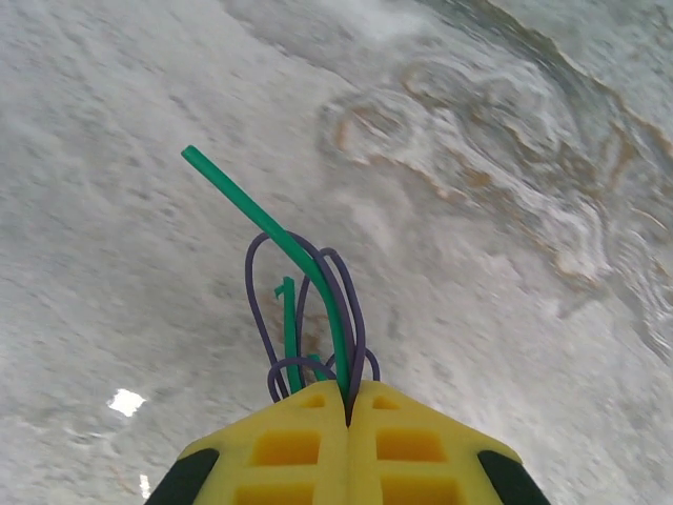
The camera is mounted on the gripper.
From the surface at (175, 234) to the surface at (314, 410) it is 71 mm.
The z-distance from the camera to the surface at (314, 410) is 77 mm.
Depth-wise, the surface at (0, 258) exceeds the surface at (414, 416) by 41 mm.
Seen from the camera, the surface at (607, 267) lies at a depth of 132 mm.
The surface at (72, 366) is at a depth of 118 mm.
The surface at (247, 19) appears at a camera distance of 120 mm.
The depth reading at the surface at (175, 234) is 120 mm.
